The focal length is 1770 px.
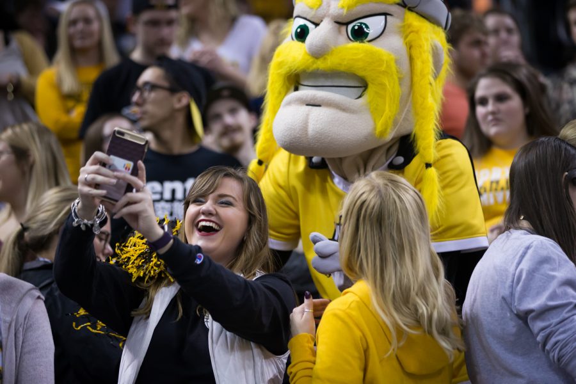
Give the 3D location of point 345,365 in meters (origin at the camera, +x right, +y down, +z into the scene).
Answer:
(0.17, 0.49, 5.05)

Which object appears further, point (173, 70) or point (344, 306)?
point (173, 70)

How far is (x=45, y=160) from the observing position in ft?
29.7

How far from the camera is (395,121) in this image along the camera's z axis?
6555mm

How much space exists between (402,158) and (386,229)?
144 cm

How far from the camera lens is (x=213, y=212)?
579 cm

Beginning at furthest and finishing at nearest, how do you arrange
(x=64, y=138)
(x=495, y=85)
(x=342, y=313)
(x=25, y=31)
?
(x=25, y=31)
(x=64, y=138)
(x=495, y=85)
(x=342, y=313)

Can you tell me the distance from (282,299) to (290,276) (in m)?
2.10

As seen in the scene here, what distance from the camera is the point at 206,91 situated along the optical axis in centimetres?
1077

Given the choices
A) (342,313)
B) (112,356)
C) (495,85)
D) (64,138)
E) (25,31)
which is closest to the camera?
(342,313)

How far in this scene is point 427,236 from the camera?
539cm

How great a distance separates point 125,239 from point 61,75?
4238 millimetres

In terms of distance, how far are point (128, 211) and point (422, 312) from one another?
2.95 ft

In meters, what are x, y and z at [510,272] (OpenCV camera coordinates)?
(0.65, 0.24, 5.19)

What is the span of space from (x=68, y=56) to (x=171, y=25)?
2.35ft

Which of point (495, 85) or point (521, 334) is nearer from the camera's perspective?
point (521, 334)

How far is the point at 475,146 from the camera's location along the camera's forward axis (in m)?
9.54

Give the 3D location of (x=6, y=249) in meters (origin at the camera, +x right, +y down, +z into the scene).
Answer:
(-1.16, 0.24, 7.32)

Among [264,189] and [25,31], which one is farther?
[25,31]

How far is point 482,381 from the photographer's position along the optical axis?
540cm

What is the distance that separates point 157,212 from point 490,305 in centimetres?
398

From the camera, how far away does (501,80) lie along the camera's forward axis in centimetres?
940

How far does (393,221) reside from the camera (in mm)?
5250
